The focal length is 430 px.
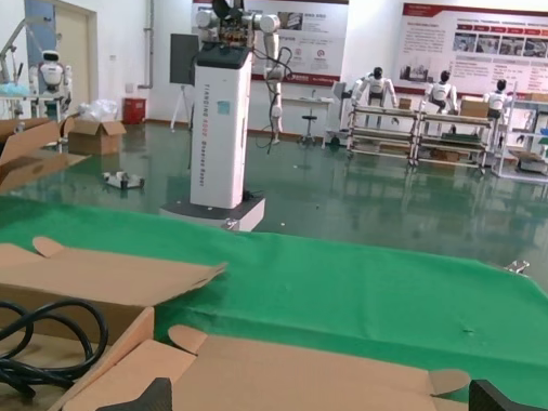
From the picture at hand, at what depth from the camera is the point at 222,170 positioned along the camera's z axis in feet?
8.613

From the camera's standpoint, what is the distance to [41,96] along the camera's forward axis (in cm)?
476.1

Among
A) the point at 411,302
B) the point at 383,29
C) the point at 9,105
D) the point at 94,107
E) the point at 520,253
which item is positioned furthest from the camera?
the point at 383,29

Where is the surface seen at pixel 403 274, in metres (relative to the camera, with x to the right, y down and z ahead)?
(0.211, 0.112, 0.681)

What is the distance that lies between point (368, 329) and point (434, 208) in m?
3.979

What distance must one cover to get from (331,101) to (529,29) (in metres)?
2.976

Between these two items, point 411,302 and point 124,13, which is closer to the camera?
point 411,302

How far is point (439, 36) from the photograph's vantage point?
6239 millimetres

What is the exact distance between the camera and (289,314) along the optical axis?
0.546 meters

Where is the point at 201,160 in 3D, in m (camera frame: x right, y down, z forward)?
(-0.440, -0.275, 2.632)

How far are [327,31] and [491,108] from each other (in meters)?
2.655

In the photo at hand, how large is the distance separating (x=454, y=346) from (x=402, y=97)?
649.3 cm

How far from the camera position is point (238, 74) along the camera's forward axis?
2445mm

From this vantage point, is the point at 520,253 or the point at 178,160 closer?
the point at 520,253

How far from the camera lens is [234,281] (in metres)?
0.618

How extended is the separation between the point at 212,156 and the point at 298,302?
2.120m

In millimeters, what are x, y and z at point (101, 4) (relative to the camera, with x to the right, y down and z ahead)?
(-2476, -2883, 6180)

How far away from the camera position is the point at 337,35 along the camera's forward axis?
6.500m

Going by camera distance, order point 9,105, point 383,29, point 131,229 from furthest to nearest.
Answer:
point 383,29, point 9,105, point 131,229

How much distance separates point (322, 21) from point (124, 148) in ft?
11.483

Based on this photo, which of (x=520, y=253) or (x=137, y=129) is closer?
(x=520, y=253)

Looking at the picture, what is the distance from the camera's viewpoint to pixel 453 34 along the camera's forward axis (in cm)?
617.5

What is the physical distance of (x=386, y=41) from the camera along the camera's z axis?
6.417m
